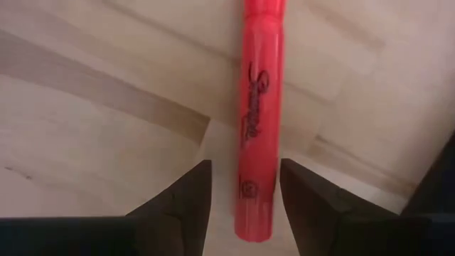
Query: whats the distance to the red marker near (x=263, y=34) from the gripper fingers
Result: The fingertips are 0.06 m from the red marker near (x=263, y=34).
